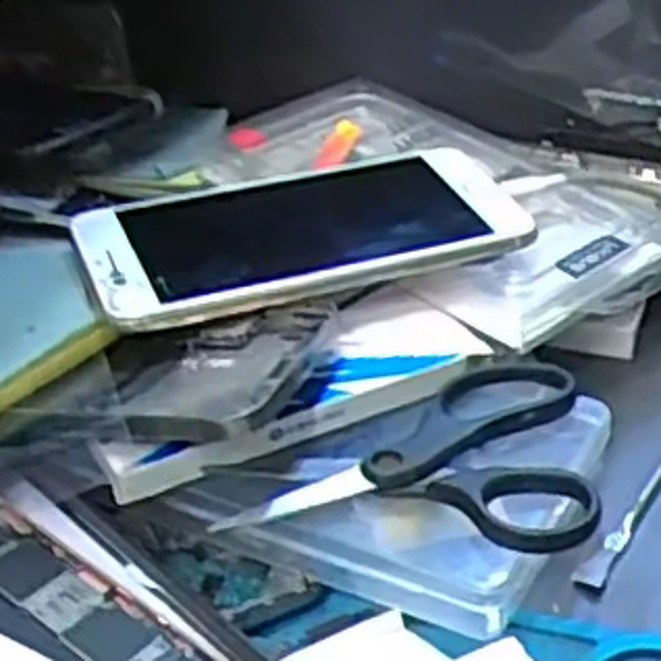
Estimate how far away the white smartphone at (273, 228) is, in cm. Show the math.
Edges: (85, 277), (507, 194)
Actual span across the line of sight ≈ 15.9 cm
Apparent span = √((507 - 85)² + (277 - 194)²) = 430 px
Focal length ≈ 1220 px
Distance = focal length × actual span / apparent span = 1220 × 15.9 / 430 = 45.1 cm
